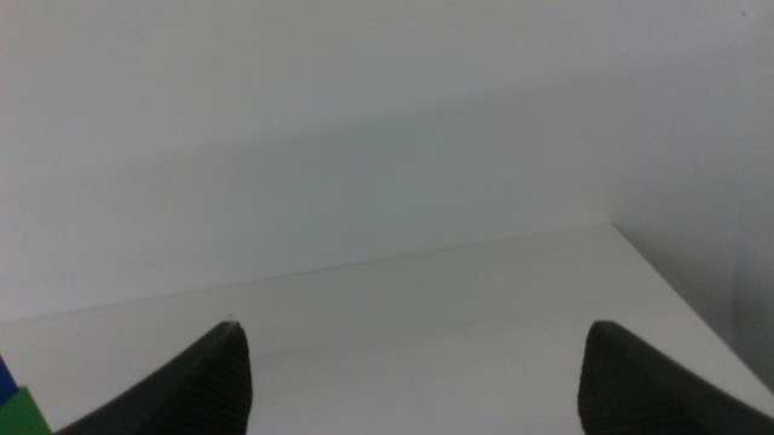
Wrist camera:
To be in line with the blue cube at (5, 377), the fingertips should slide 24 centimetres to the left.
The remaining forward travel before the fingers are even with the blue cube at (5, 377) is 18 centimetres.
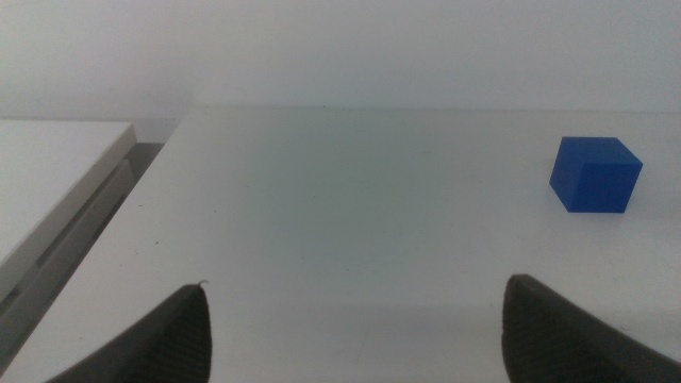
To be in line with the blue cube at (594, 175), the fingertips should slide 21 centimetres to the right.
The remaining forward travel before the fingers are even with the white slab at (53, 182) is 33 centimetres.
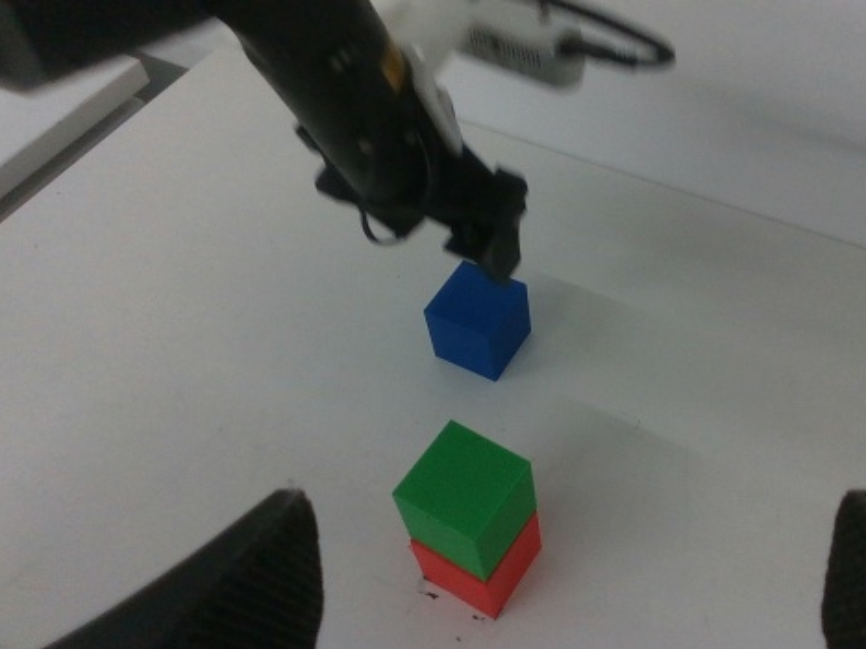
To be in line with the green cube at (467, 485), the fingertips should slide 4 centimetres to the left.
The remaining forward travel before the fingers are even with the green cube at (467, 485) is 26 centimetres.
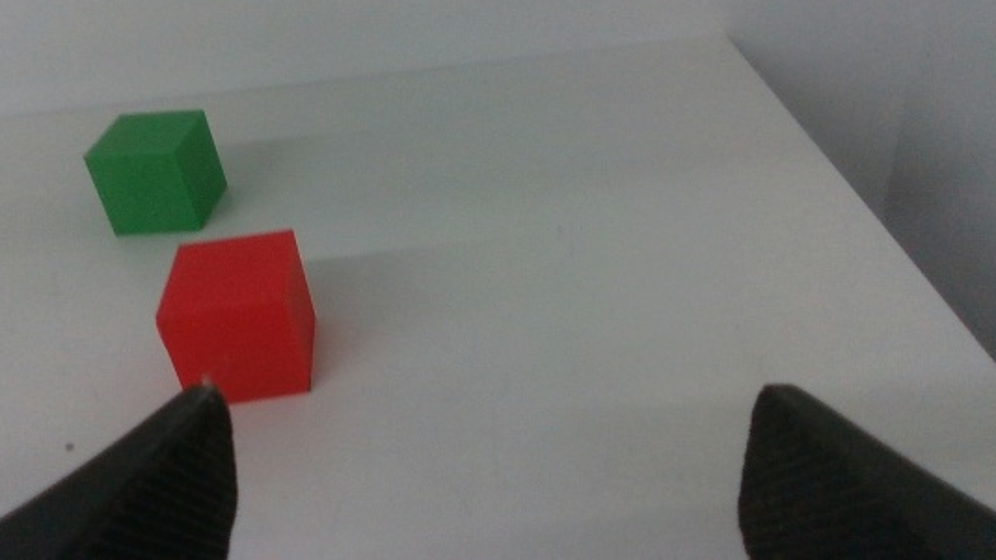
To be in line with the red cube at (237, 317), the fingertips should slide 9 centimetres to the left.
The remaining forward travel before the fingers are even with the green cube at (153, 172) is 33 centimetres.
